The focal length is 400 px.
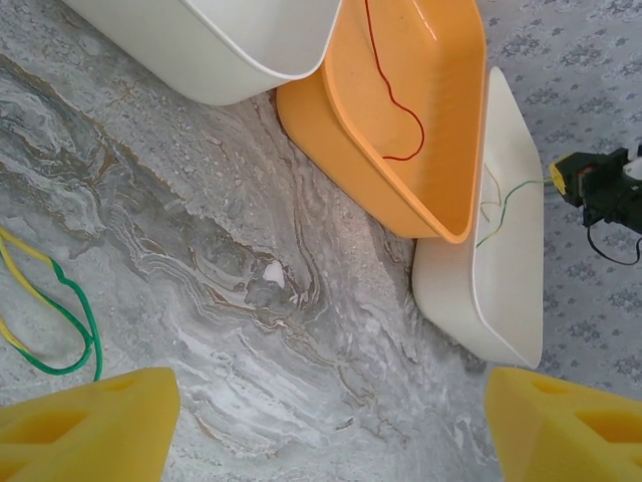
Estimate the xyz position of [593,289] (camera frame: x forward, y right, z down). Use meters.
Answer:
(0.725, 0.498, 0.089)

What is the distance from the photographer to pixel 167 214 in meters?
0.236

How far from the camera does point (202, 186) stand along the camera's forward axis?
25.6 centimetres

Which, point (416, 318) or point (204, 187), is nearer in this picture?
point (204, 187)

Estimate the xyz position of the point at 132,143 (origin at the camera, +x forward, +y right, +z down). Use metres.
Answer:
(0.224, -0.111, -0.056)

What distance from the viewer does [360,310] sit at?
36.9cm

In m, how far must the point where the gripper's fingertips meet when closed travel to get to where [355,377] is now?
0.275

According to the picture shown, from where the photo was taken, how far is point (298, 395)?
0.299 m

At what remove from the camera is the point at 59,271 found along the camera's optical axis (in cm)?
17.8

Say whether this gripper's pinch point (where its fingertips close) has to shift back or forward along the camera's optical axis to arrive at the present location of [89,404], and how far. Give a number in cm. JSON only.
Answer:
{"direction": "back", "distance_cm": 2.1}

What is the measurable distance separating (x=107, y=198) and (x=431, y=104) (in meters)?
0.423

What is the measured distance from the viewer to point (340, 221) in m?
0.361

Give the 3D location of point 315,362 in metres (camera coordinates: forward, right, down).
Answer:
(0.317, -0.008, 0.097)

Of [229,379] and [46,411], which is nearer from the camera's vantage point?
[46,411]

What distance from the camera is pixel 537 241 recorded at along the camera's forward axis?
0.631 meters

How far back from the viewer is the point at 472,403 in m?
0.534

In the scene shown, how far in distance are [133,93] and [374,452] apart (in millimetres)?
348

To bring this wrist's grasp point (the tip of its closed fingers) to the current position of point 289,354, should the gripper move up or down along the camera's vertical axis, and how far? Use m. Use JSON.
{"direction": "down", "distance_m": 0.050}

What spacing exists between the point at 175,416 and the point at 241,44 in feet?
0.874

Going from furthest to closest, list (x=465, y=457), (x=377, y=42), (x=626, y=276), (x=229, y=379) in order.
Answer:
(x=626, y=276)
(x=465, y=457)
(x=377, y=42)
(x=229, y=379)

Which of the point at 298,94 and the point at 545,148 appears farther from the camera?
the point at 545,148

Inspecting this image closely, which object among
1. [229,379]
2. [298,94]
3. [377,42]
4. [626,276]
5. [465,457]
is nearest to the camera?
[229,379]

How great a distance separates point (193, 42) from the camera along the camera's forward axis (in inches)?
7.63

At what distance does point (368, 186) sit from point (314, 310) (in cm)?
11.2

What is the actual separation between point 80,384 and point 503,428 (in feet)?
0.648

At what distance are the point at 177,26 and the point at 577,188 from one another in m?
0.544

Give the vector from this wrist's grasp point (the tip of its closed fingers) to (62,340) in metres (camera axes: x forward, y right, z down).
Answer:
(0.095, -0.128, 0.013)
